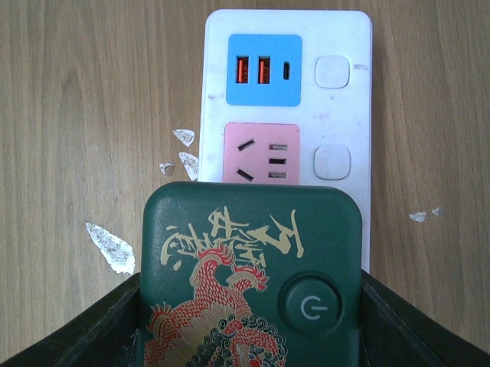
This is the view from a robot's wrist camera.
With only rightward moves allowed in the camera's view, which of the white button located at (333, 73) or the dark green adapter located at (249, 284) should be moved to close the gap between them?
The dark green adapter
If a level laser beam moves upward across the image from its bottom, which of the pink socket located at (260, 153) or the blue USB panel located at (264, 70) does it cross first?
The pink socket
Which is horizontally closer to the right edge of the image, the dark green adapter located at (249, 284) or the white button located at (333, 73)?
The white button
